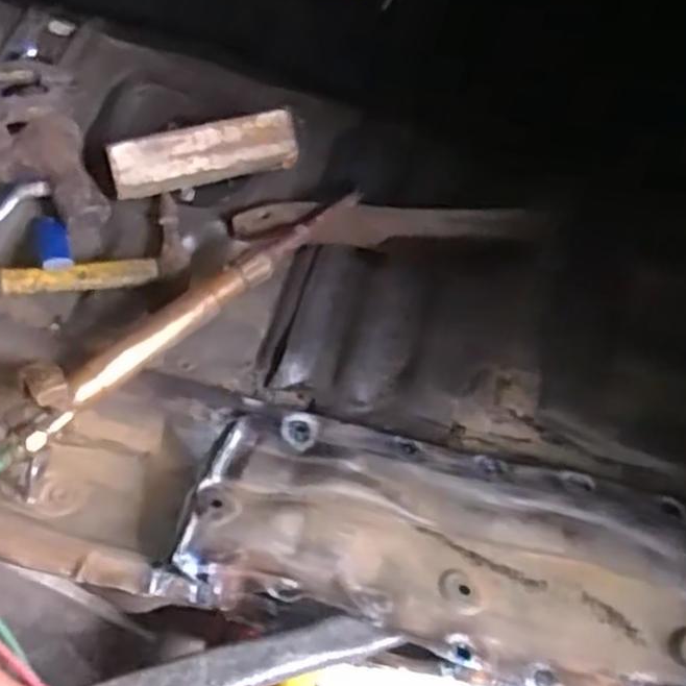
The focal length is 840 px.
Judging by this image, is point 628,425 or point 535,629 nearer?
point 535,629

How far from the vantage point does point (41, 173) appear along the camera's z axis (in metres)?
0.625

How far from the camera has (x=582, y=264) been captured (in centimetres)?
77.8

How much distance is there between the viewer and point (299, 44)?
28.64 inches

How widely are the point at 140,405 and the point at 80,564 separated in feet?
0.392

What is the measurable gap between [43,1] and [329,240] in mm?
336

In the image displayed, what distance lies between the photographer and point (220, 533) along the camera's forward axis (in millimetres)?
516

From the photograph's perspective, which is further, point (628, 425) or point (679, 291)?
point (679, 291)

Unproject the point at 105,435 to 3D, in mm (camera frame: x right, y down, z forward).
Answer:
(-172, 67, 587)

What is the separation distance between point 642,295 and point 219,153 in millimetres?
398

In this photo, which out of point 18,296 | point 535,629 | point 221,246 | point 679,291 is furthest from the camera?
point 679,291

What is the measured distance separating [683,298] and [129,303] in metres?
0.482

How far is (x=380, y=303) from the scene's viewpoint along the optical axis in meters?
0.659

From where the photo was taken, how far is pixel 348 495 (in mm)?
564

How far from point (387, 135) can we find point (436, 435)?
0.274m

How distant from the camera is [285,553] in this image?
52.6cm

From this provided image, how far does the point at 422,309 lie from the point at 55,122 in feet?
1.052

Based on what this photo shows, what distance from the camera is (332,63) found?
73.2cm

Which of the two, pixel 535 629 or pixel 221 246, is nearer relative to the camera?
pixel 535 629

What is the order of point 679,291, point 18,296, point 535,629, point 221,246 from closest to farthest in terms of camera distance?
1. point 535,629
2. point 18,296
3. point 221,246
4. point 679,291

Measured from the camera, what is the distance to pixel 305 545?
0.532 metres

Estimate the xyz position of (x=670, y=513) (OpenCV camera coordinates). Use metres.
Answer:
(0.219, 0.117, 0.603)

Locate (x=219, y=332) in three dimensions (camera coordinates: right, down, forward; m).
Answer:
(-0.097, -0.008, 0.645)
